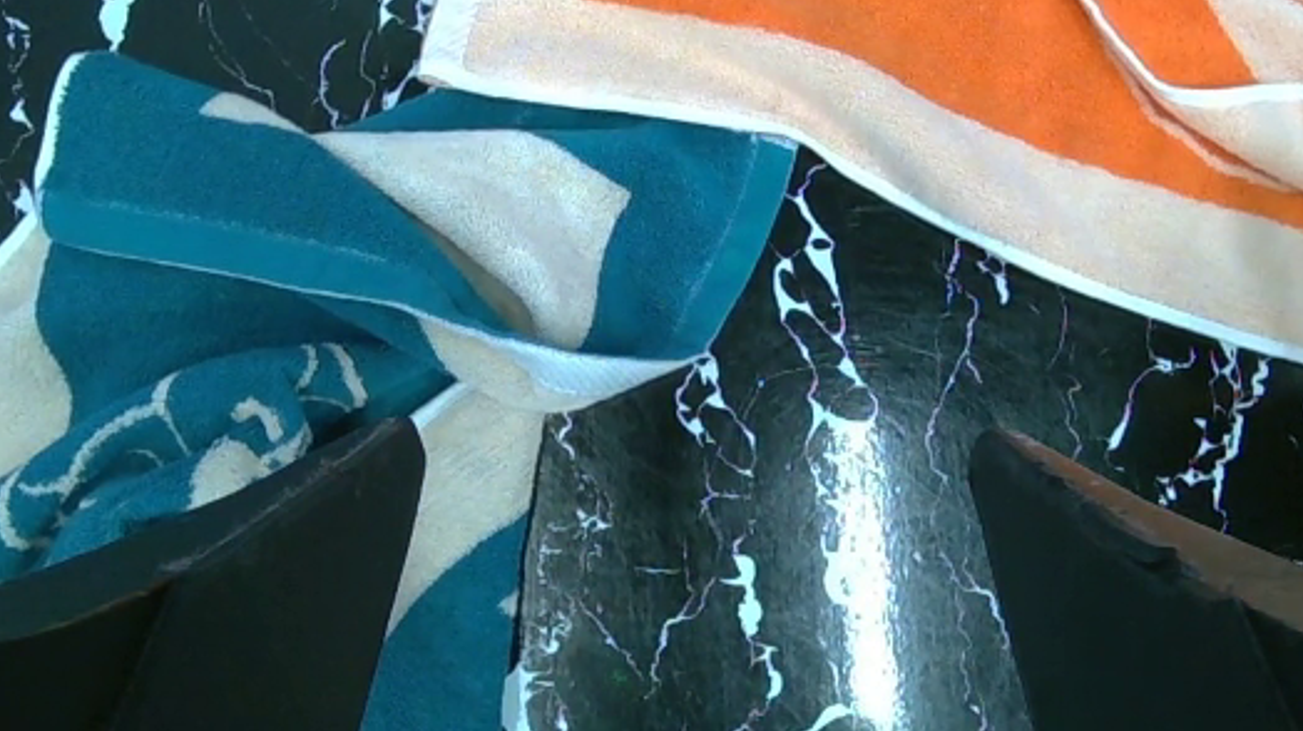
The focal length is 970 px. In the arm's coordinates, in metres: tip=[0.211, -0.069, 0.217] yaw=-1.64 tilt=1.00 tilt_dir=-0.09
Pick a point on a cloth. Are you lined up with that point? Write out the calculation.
Cloth: pixel (227, 287)
Spot straight below the gripper: (677, 456)
Offset right in the image ≈ -0.151 m
Offset up in the image ≈ 0.053 m
Image right, in the arm's axes = (cos(yaw), sin(yaw)) = (cos(-1.64), sin(-1.64)) = (-0.069, -0.998)
Image up, in the arm's axes = (-sin(yaw), cos(yaw)) = (0.998, -0.069)
Move = offset right × image right + offset up × image up = -0.151 × (-0.069, -0.998) + 0.053 × (0.998, -0.069) = (0.063, 0.147) m
New position = tip + move = (0.211, -0.069) + (0.063, 0.147) = (0.274, 0.078) m
Length of the move = √(0.063² + 0.147²) = 0.160 m
Lined up (within 0.02 m)? 0.160 ≥ 0.02, so no
